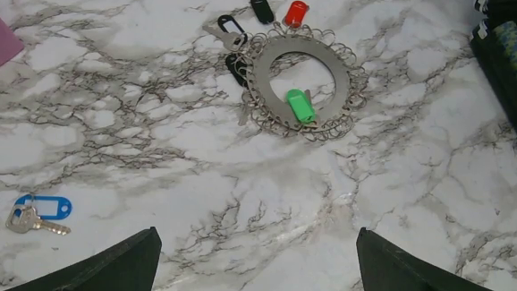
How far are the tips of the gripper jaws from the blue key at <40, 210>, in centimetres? 27.5
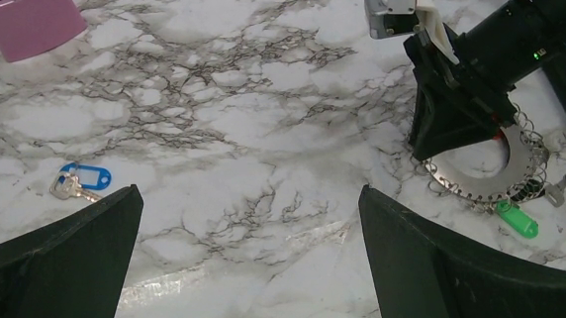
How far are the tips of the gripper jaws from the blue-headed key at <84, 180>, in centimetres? 27.7
